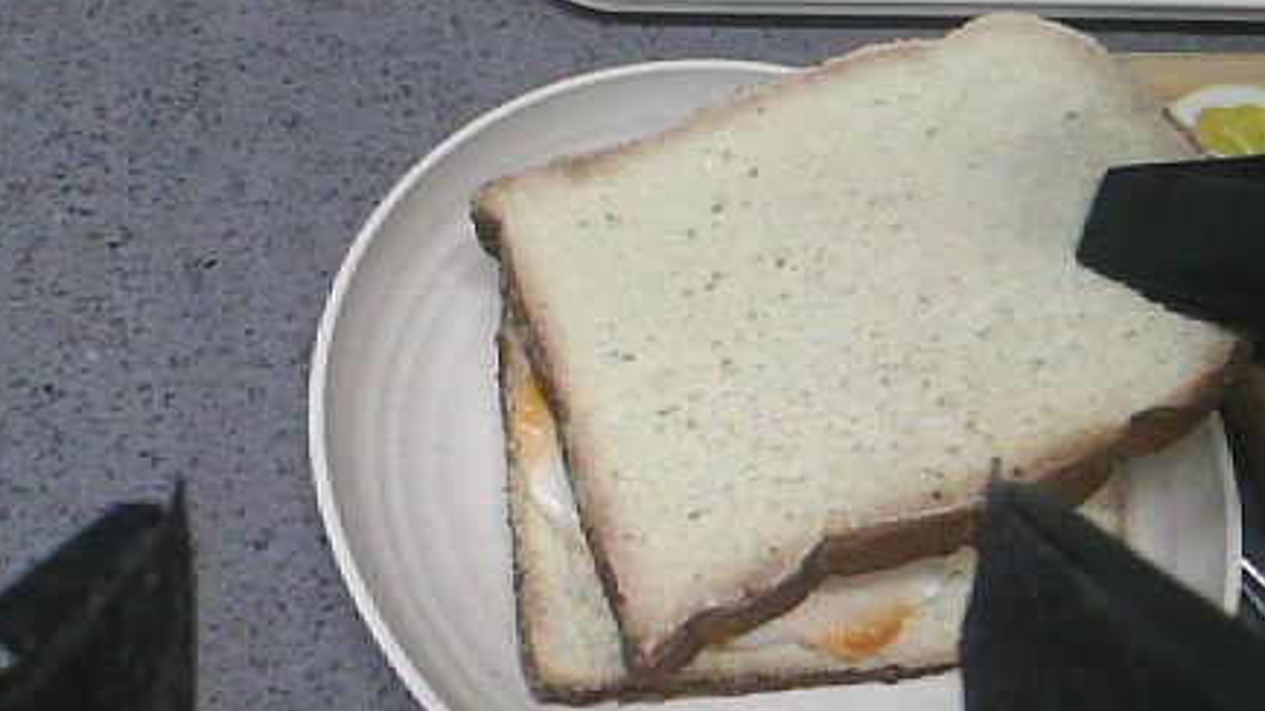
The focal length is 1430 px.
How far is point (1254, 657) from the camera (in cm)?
8.3
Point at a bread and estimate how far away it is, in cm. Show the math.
Pixel: (808, 304)
Opposite edges: (789, 76), (956, 545)
Size in pixels = √((956 − 789)² + (545 − 76)²) = 498 px
Real size ≈ 10.8 cm
Depth = focal length × real size ÷ size in pixels = 1430 × 10.8 ÷ 498 = 31.0 cm
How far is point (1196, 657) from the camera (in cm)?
8.3
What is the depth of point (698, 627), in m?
0.266
